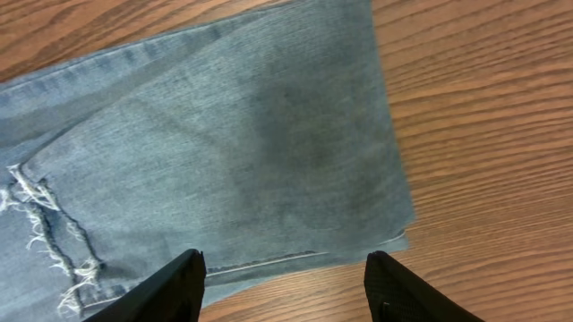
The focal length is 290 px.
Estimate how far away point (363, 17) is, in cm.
19.4
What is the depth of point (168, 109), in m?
0.220
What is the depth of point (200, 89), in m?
0.214
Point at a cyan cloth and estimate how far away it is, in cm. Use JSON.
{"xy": [200, 139], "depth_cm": 22.7}
